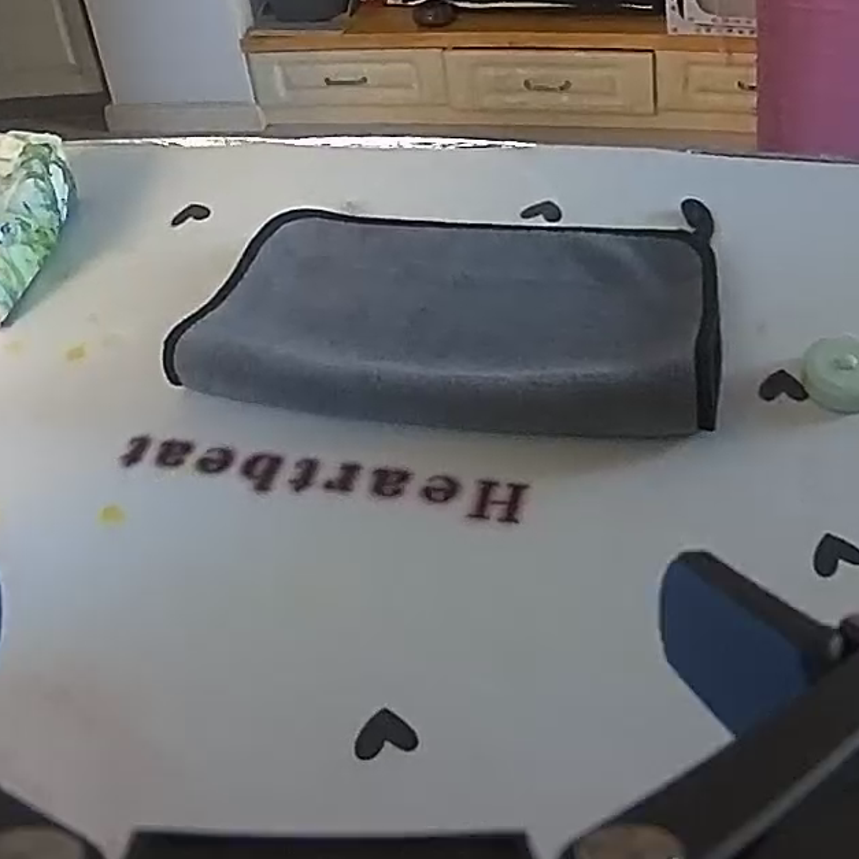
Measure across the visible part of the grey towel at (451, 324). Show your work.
Real size: about 30.7 cm
Opposite edges: (171, 331), (719, 318)
Size in the image = sqrt((719 - 171)^2 + (331 - 318)^2) = 548 px
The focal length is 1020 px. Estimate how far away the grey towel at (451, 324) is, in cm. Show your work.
Depth = focal length * real size / size in the image = 1020 * 30.7 / 548 = 57.1 cm
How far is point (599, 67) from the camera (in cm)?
222.6
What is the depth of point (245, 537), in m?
0.495
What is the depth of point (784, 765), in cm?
6.4
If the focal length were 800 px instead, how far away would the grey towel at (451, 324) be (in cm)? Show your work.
Depth = focal length * real size / size in the image = 800 * 30.7 / 548 = 44.8 cm
